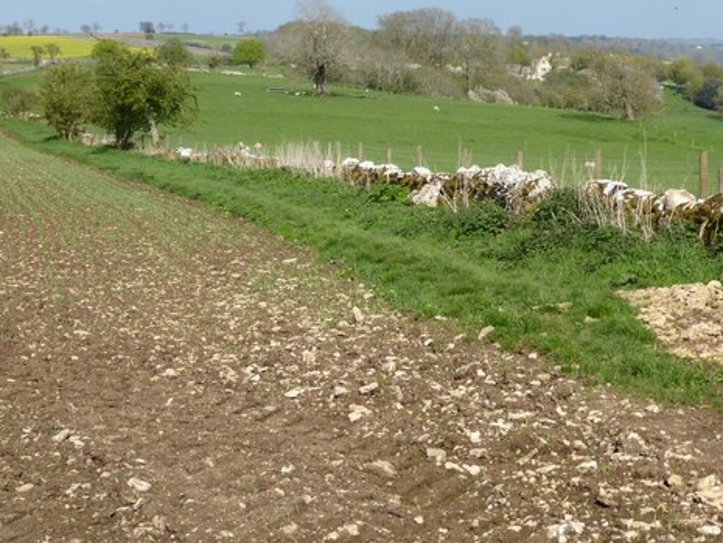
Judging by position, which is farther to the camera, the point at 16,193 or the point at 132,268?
the point at 16,193

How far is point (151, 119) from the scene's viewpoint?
42682 millimetres

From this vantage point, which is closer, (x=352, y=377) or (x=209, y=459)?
(x=209, y=459)

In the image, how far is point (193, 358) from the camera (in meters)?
10.6

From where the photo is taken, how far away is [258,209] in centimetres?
2250

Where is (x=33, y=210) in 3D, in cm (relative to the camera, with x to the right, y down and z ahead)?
(-752, -139, 2400)

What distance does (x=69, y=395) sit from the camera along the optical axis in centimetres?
936

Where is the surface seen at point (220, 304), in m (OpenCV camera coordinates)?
(-1.79, 0.41, 13.21)

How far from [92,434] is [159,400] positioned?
1012mm

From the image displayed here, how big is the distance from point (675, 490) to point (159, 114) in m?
38.6

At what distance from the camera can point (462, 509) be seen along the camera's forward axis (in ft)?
22.0

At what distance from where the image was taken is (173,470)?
24.5 ft

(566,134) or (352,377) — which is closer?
(352,377)

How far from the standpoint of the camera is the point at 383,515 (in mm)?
6624

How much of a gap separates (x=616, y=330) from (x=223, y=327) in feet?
14.5

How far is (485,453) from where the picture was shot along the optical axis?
24.8 feet

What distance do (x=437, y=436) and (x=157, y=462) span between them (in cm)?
211

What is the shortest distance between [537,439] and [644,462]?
85 cm

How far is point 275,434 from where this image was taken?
818 cm

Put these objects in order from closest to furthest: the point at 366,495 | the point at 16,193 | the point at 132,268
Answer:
the point at 366,495, the point at 132,268, the point at 16,193

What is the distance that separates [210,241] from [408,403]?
34.9 feet

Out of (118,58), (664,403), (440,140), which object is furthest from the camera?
(440,140)

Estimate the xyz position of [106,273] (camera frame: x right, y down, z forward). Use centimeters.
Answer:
(-385, 2, 1579)
